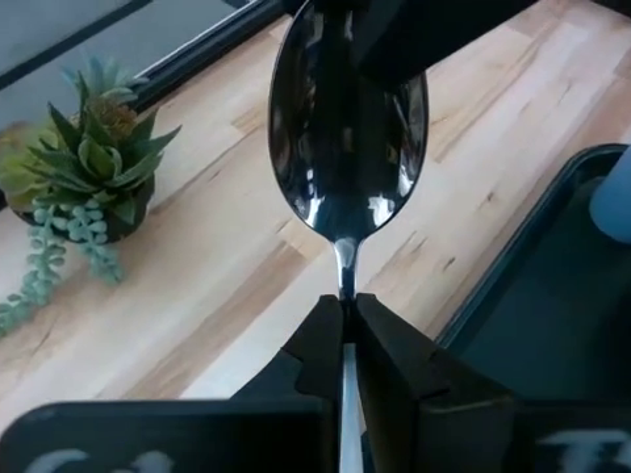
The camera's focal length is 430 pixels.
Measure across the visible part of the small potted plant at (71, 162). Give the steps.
True size ≈ 21.4 cm
Edge pixels: (6, 334), (110, 62)
Apparent size = √((110 - 6)² + (334 - 62)²) = 291 px
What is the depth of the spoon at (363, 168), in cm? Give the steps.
True size ≈ 3.4 cm
Edge pixels: (269, 153), (417, 177)
Apparent size = √((417 - 269)² + (177 - 153)²) = 150 px
Depth = focal length · true size / apparent size = 430 · 3.4 / 150 = 9.7 cm
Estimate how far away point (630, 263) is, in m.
0.336
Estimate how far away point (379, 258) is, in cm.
33.8
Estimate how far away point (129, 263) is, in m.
0.334
